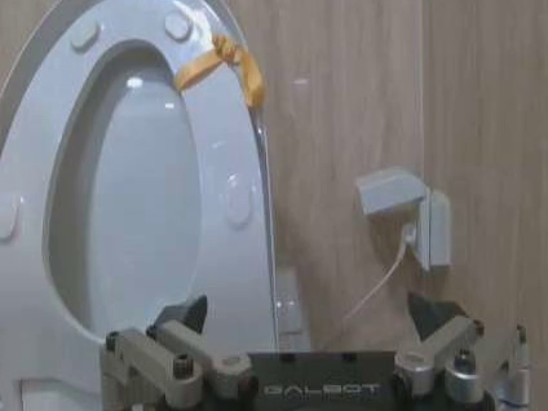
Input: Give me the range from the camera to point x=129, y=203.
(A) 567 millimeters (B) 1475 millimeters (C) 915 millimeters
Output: (A)
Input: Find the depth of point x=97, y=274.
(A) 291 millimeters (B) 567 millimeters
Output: (B)
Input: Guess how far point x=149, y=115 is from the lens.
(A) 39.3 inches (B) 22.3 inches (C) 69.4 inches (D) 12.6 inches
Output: (B)
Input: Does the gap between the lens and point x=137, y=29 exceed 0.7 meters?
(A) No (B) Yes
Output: (A)
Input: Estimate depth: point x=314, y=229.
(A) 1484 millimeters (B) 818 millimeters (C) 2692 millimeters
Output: (B)
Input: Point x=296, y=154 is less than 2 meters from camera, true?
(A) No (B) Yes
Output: (B)
